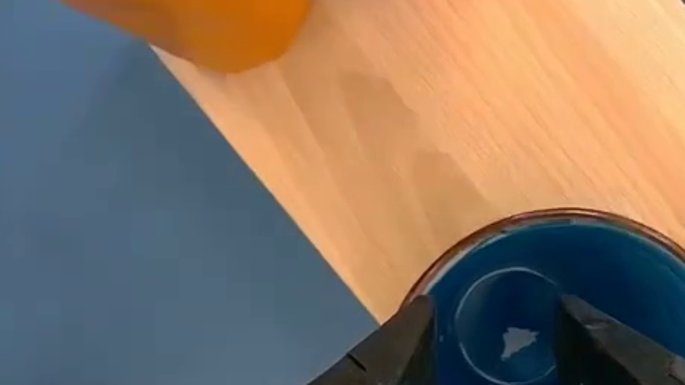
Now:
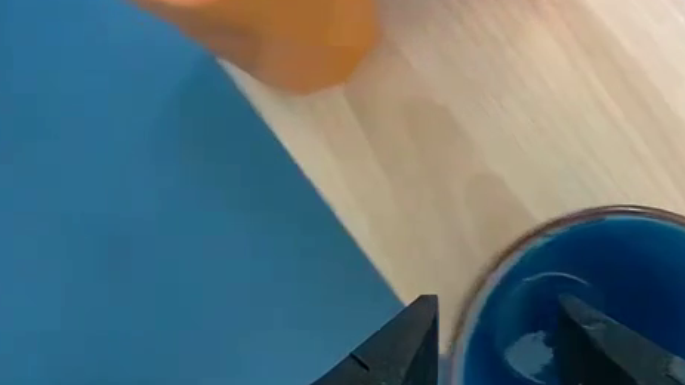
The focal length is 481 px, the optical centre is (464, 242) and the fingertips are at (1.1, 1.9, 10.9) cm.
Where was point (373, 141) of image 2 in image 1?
[310, 118]
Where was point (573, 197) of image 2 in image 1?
[526, 178]
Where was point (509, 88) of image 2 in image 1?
[455, 61]
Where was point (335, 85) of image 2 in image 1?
[269, 60]
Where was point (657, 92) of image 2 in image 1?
[615, 65]
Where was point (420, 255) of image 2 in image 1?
[365, 238]
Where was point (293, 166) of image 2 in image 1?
[228, 148]
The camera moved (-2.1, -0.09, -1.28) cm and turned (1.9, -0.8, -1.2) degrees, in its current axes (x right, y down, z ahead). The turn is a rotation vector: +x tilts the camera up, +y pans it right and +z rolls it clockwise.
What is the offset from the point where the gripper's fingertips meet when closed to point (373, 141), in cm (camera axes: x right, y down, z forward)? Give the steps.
In image 1: (310, 118)
Lens distortion: small
Without the rotation = (310, 118) rotated by (-1.9, 0.8, 1.2) degrees = (321, 132)
Shift in x = 321 - 373 = -52 px
Pixels from centre = 321 - 464 = -143 px
Depth = (focal length · move right - pixels from centre · move ahead) / shift = (481 · (-2.1) - (-143) · (-1.28)) / (-52) = (-1010.1 - 183.04) / (-52) = -1193.14 / (-52) = 22.9 cm
Right of the camera = (x - centre x) · depth / focal length = (373 - 464) · 22.9 / 481 = -4.3 cm
Down from the camera = (y - centre y) · depth / focal length = (141 - 242) · 22.9 / 481 = -4.8 cm
From the fingertips = (right, down, depth) - fingertips = (-4.3, -4.8, 22.9) - (1.1, 1.9, 10.9) = (-5.4, -6.7, 12.0) cm
Would the fingertips close on that exact spot? no
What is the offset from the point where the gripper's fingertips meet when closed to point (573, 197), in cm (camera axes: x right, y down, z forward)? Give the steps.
In image 1: (526, 178)
Lens distortion: small
Without the rotation = (526, 178) rotated by (-1.9, 0.8, 1.2) degrees = (534, 195)
Shift in x = 534 - 573 = -39 px
Pixels from centre = 534 - 464 = 70 px
Depth = (focal length · move right - pixels from centre · move ahead) / shift = (481 · (-2.1) - 70 · (-1.28)) / (-39) = (-1010.1 - (-89.6)) / (-39) = -920.5 / (-39) = 23.6 cm
Right of the camera = (x - centre x) · depth / focal length = (573 - 464) · 23.6 / 481 = 5.3 cm
Down from the camera = (y - centre y) · depth / focal length = (197 - 242) · 23.6 / 481 = -2.2 cm
From the fingertips = (right, down, depth) - fingertips = (5.3, -2.2, 23.6) - (1.1, 1.9, 10.9) = (4.2, -4.1, 12.7) cm
Would the fingertips close on that exact spot? no
